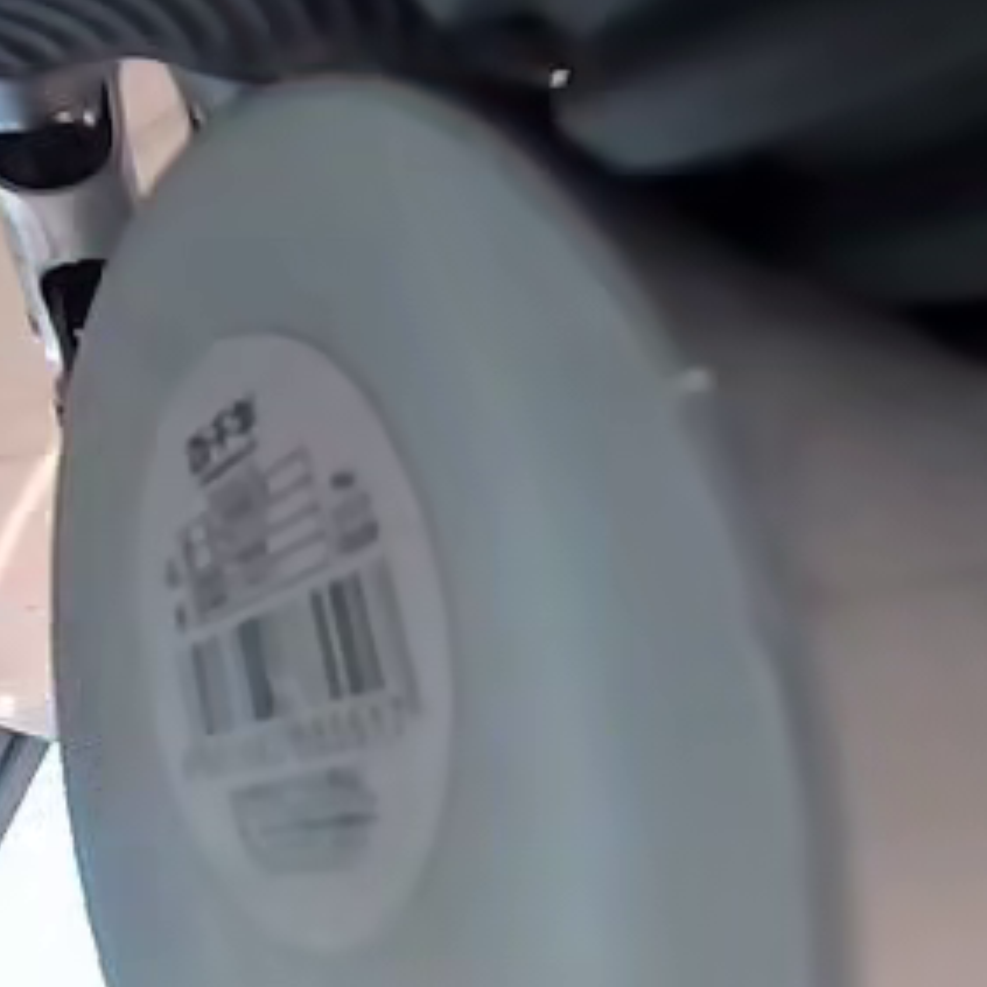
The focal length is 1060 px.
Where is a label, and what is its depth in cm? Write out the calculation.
Location: (292, 586)
Opposite edges: (278, 338), (316, 946)
Size in the image = sqrt((316 - 278)^2 + (946 - 338)^2) = 609 px
True size ≈ 4.5 cm
Distance = focal length * true size / size in the image = 1060 * 4.5 / 609 = 7.8 cm
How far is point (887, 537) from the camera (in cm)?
5.6
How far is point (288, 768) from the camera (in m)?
0.080
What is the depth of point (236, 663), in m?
0.085
